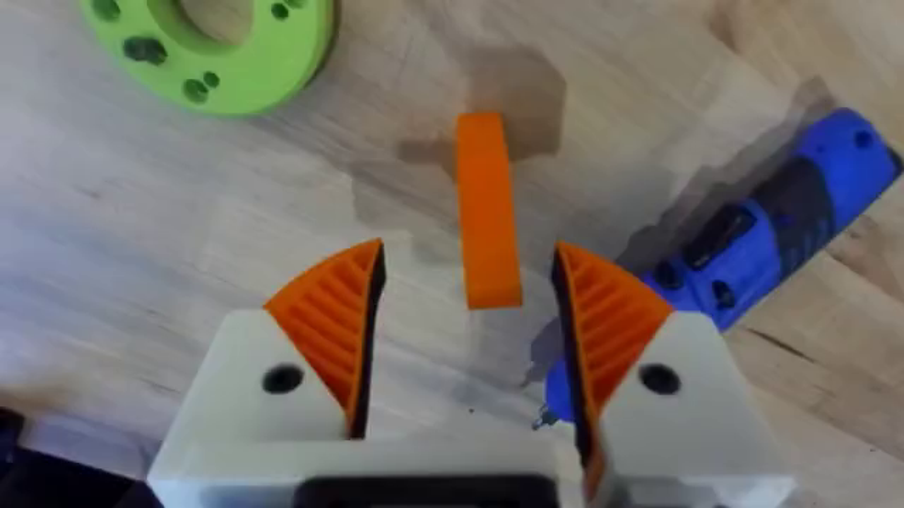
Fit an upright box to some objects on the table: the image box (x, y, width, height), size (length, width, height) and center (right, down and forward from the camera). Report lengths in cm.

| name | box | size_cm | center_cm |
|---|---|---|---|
| orange rectangular block | [458, 113, 65, 196] | [4.1, 1.9, 9.3] | [1.3, -2.5, 20.6] |

